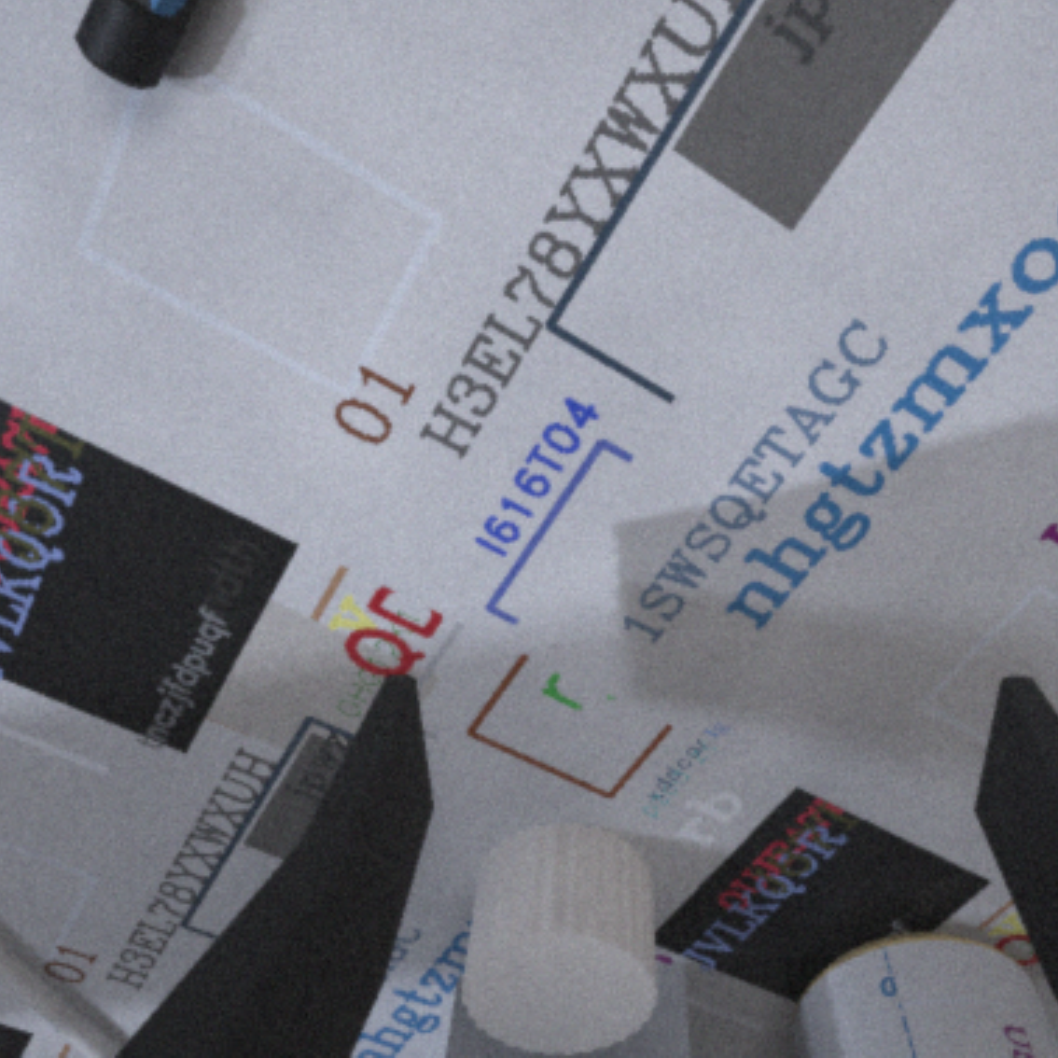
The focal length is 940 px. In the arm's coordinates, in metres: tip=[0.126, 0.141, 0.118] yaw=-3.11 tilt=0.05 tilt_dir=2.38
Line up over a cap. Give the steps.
Cap: pixel (561, 941)
Going straight down, the gripper lands at: (686, 605)
Offset right in the picture ≈ -0.023 m
Offset up in the picture ≈ -0.053 m
Picture right, in the arm's axes = (cos(yaw), sin(yaw)) = (cos(-3.11), sin(-3.11)) = (-1.000, -0.032)
Picture up, in the arm's axes = (-sin(yaw), cos(yaw)) = (0.032, -1.000)
Move = offset right × picture right + offset up × picture up = -0.023 × (-1.000, -0.032) + (-0.053) × (0.032, -1.000) = (0.021, 0.054) m
Goal = tip + move = (0.126, 0.141) + (0.021, 0.054) = (0.147, 0.195) m
Distance to move = √(0.021² + 0.054²) = 0.058 m
Lined up before the move (within 0.02 m)? 0.058 ≥ 0.02, so no
